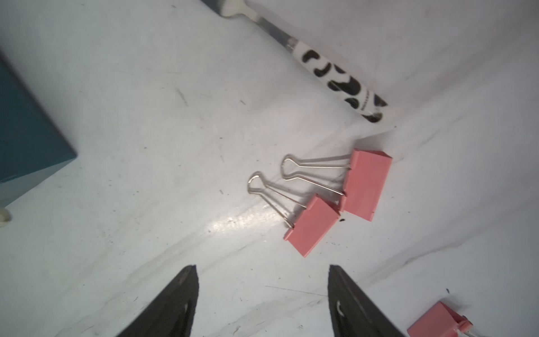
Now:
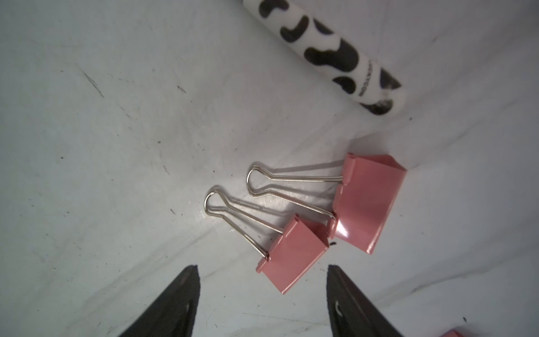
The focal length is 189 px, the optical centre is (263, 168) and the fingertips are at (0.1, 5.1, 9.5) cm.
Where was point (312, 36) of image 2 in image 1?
[333, 74]
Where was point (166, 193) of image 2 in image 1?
[219, 176]
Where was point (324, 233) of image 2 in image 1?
[337, 208]
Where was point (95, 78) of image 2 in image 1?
[184, 93]
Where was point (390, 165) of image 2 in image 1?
[383, 156]
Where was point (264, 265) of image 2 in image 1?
[290, 234]
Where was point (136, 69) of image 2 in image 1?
[214, 89]
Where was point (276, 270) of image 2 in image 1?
[299, 238]
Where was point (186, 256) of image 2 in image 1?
[226, 230]
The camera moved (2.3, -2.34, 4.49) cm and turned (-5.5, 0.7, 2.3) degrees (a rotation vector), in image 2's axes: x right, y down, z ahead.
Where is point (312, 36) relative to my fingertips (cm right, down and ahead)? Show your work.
Same point in image 1: (333, 74)
Lens distortion: small
With the camera's turn undone = (333, 74) rotated by (5.5, -0.7, -2.3) degrees = (330, 48)
Parallax in x = 330 − 312 = 18 px
Pixels from centre = 330 − 263 = 67 px
Depth = (focal length × move right − pixels from centre × move ahead) / parallax = (189 × 2.3 − 67 × 4.49) / 18 = (434.7 − 300.83) / 18 = 133.87 / 18 = 7.4 cm
Right of the camera ≈ 1.9 cm
Down from the camera ≈ -4.9 cm
Offset = (right, down, depth) − fingertips = (1.9, -4.9, 7.4) − (0.1, 5.1, 9.5) = (1.8, -10.0, -2.1) cm
Would closing now pinch that exact spot? no
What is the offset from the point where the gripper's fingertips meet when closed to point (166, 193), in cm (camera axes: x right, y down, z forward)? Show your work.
Same point in image 1: (219, 176)
Lens distortion: small
With the camera's turn undone = (219, 176) rotated by (5.5, -0.7, -2.3) degrees = (217, 160)
Parallax in x = 217 − 166 = 51 px
Pixels from centre = 217 − 263 = -46 px
Depth = (focal length × move right − pixels from centre × move ahead) / parallax = (189 × 2.3 − (-46) × 4.49) / 51 = (434.7 − (-206.54)) / 51 = 641.24 / 51 = 12.6 cm
Right of the camera ≈ -6.5 cm
Down from the camera ≈ 1.5 cm
Offset = (right, down, depth) − fingertips = (-6.5, 1.5, 12.6) − (0.1, 5.1, 9.5) = (-6.6, -3.6, 3.1) cm
Would closing now pinch that exact spot? no
